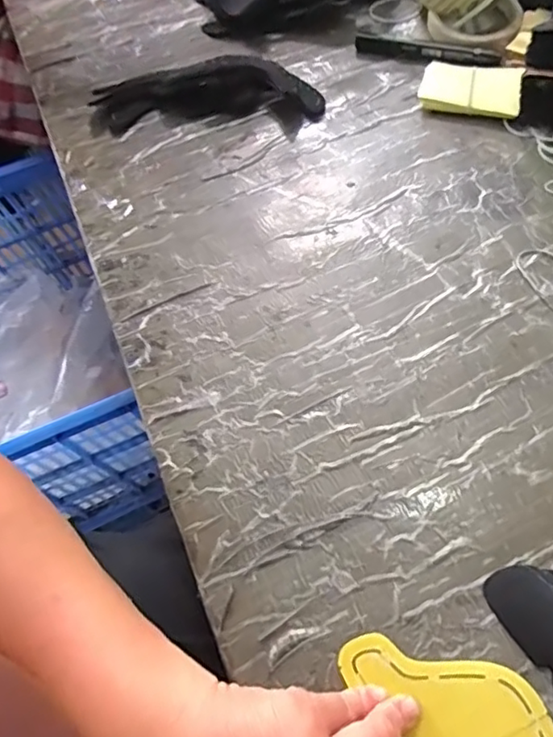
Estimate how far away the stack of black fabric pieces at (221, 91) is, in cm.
55.2
